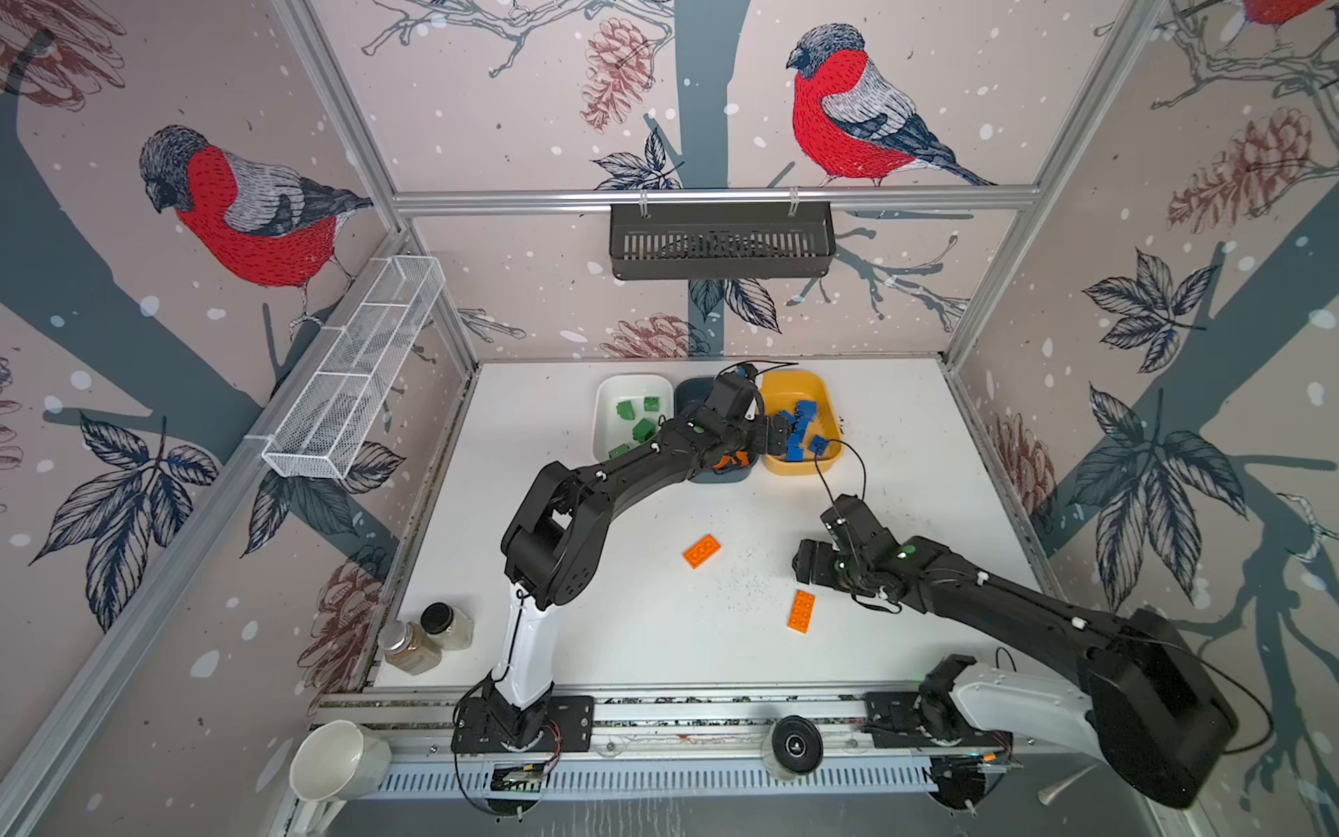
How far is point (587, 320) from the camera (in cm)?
119.7
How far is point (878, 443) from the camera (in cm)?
107.5
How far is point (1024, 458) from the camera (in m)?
1.01
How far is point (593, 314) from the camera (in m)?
1.18
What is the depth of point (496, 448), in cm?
107.5
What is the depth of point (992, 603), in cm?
52.6
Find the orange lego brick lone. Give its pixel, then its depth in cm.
(803, 604), 85.6 cm
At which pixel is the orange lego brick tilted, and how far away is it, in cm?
(706, 547), 92.0 cm
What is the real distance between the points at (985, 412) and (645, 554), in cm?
82.8
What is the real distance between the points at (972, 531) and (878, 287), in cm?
54.3
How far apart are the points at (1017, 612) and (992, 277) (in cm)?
81.0
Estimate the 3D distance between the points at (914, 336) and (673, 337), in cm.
58.3
